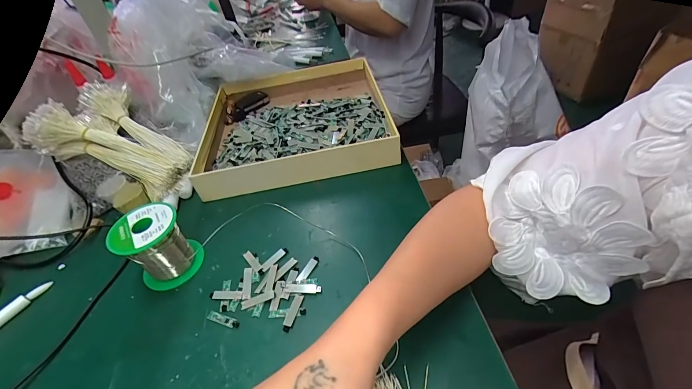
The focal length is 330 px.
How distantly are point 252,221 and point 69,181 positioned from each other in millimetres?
269

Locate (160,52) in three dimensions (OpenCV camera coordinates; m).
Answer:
(-0.275, -0.211, 0.493)

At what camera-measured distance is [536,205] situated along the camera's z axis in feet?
0.875

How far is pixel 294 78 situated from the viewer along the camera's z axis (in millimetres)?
590

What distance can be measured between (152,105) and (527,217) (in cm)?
54.5

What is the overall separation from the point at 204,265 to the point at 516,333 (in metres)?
0.412

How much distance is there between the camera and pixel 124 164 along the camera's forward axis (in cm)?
44.6

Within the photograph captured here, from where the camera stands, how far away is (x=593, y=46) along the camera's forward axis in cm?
121.0

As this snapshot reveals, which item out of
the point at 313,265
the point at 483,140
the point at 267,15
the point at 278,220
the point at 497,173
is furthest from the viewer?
the point at 267,15

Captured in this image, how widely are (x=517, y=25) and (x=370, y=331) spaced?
0.810 m

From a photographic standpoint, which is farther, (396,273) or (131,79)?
(131,79)

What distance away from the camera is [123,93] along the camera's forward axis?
0.481 meters

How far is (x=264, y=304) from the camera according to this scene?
0.329 m

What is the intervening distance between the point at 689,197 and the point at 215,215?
0.437m

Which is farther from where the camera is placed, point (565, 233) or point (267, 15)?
point (267, 15)

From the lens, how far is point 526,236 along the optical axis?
286 millimetres

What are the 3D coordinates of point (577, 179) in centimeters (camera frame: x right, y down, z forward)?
(16.8, -1.1, 24.2)

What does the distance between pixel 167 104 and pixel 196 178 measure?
17.8 centimetres

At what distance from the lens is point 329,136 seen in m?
0.474

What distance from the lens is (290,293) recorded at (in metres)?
0.333

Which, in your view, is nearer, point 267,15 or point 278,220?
point 278,220

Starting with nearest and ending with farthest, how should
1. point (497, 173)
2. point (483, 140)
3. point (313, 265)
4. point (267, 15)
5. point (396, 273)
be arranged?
point (396, 273) < point (497, 173) < point (313, 265) < point (483, 140) < point (267, 15)

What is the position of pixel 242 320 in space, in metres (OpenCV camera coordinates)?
(-0.101, 0.122, 0.323)
